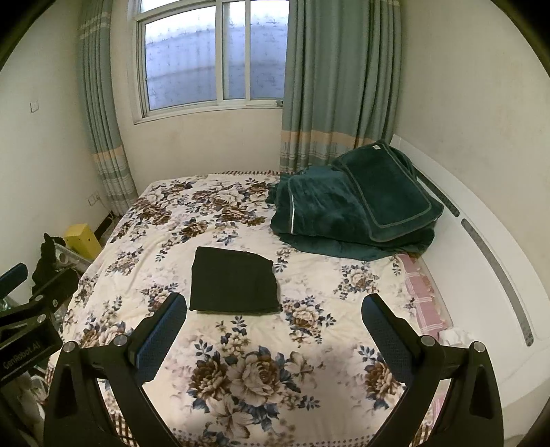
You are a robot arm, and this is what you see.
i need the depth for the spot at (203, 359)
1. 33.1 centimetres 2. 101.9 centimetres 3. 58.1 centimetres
3.

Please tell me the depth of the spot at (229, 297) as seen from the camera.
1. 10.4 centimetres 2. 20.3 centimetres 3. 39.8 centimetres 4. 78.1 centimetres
4.

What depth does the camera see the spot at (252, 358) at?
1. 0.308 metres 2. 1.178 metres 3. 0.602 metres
3.

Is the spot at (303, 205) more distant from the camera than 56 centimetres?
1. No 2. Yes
2.

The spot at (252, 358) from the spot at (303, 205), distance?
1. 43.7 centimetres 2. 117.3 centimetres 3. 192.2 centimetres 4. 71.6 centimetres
4.

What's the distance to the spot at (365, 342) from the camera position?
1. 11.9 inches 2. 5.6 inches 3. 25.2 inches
3.

